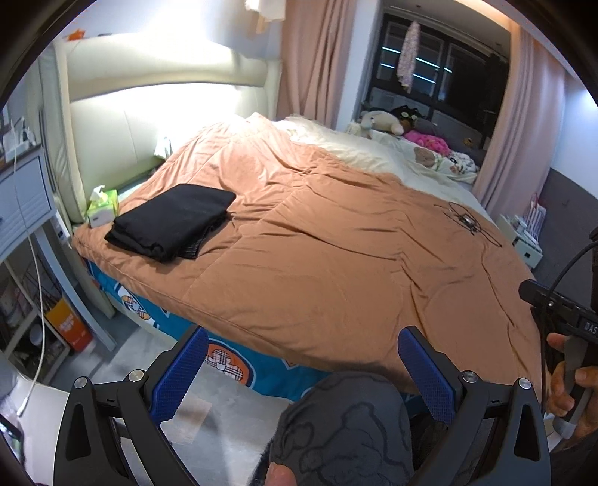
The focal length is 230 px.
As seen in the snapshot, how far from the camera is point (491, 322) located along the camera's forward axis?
1.319 feet

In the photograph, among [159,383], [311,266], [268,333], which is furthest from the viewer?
[311,266]

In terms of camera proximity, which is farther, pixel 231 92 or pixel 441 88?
pixel 441 88

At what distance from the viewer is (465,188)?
4.724 feet

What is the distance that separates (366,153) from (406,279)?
0.851 meters

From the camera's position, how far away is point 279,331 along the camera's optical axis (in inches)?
13.65

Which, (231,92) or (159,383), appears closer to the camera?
(159,383)

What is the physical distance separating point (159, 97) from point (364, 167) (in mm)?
998

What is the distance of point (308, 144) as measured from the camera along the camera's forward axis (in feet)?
3.671

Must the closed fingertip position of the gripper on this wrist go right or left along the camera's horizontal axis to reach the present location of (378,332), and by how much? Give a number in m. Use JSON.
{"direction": "right", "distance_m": 0.138}

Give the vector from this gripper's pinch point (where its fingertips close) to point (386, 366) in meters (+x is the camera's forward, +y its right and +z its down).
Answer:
(0.186, 0.139, 0.138)

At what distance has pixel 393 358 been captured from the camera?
1.068 ft

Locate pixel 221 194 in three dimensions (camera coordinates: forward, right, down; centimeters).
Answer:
(57.2, -20.4, -16.6)

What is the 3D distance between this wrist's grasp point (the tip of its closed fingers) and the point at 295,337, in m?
0.231

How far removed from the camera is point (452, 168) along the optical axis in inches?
55.49

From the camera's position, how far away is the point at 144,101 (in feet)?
1.854

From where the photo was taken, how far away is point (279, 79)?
1.371m

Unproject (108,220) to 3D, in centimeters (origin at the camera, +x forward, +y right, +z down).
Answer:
(47.0, -52.4, -10.2)

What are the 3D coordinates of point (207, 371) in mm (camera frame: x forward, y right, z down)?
(635, -292, 366)

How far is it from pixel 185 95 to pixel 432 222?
117.1cm

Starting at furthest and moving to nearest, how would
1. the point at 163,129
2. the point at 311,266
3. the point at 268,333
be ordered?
1. the point at 163,129
2. the point at 311,266
3. the point at 268,333

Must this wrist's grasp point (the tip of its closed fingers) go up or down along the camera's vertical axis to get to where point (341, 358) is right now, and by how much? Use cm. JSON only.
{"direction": "down", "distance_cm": 11.9}

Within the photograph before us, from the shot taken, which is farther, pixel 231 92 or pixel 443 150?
pixel 443 150

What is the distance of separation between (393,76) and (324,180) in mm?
1972

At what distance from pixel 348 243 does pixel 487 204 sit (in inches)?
62.93

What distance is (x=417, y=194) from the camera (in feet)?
3.063

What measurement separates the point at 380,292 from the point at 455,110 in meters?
2.502
